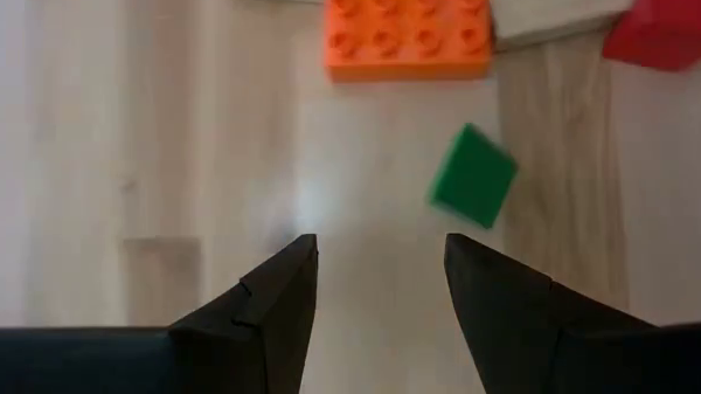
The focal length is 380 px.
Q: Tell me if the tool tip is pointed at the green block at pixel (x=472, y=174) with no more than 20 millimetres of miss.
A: no
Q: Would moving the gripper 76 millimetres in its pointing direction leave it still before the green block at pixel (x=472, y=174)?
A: no
